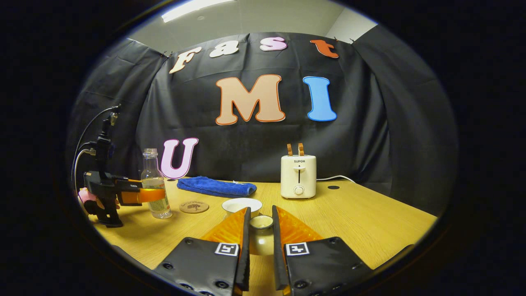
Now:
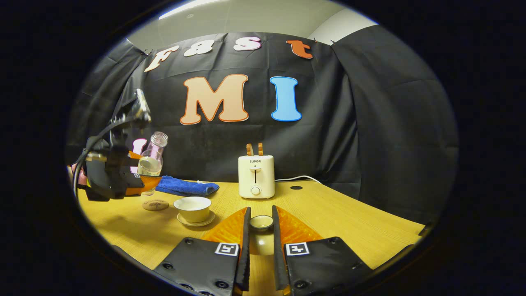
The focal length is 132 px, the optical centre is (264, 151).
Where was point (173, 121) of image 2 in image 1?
[207, 121]
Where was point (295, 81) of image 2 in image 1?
[327, 81]
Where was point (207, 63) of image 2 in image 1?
[236, 63]
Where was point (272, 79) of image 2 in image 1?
[305, 79]
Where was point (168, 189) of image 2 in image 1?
[206, 190]
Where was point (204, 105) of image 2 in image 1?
[239, 105]
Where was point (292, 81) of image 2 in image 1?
[324, 80]
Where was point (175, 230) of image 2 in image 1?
hidden
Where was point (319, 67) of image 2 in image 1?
[347, 66]
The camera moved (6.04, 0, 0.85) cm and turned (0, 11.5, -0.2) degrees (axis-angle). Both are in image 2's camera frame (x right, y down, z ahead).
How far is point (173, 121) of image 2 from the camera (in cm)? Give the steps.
In image 1: (207, 121)
Lens distortion: too large to triangulate
Estimated depth ≈ 63.4 cm
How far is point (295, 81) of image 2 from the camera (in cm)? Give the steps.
In image 1: (327, 81)
Lens distortion: too large to triangulate
Estimated depth ≈ 69.4 cm
